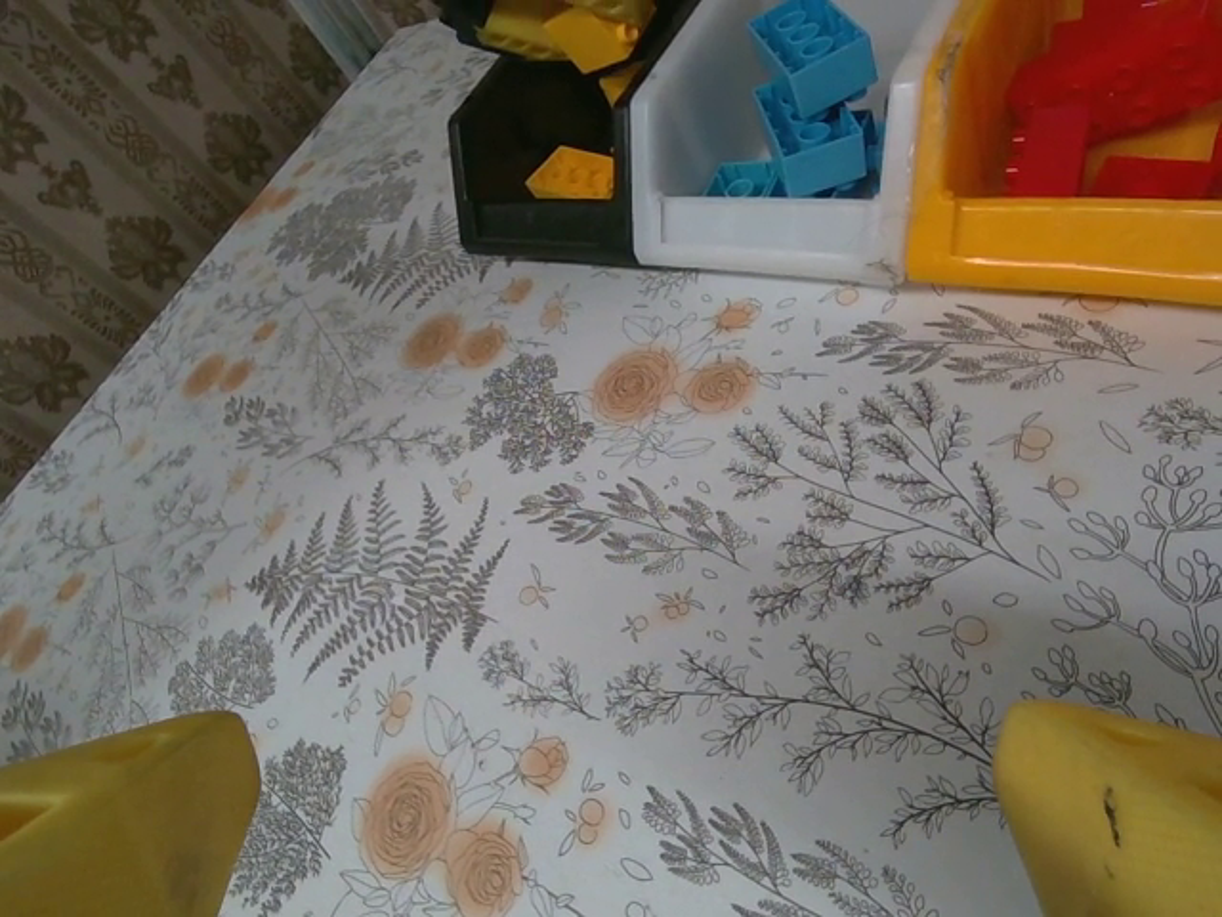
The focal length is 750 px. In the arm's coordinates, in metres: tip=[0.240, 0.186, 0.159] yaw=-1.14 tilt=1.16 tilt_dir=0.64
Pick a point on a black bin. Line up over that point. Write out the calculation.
Black bin: at (547, 218)
Going straight down, the gripper lands at: (860, 895)
Gap right in the image ≈ -0.078 m
Gap up in the image ≈ 0.289 m
Image right, in the arm's axes = (cos(yaw), sin(yaw)) = (cos(-1.14), sin(-1.14)) = (0.418, -0.909)
Image up, in the arm's axes = (-sin(yaw), cos(yaw)) = (0.909, 0.418)
Move = gap right · image right + gap up · image up = -0.078 · (0.418, -0.909) + 0.289 · (0.909, 0.418) = (0.230, 0.192) m
Goal = tip + move = (0.240, 0.186) + (0.230, 0.192) = (0.470, 0.378) m
Length of the move = √(0.230² + 0.192²) = 0.300 m
Lined up before moving (within 0.02 m)? 0.300 ≥ 0.02, so no
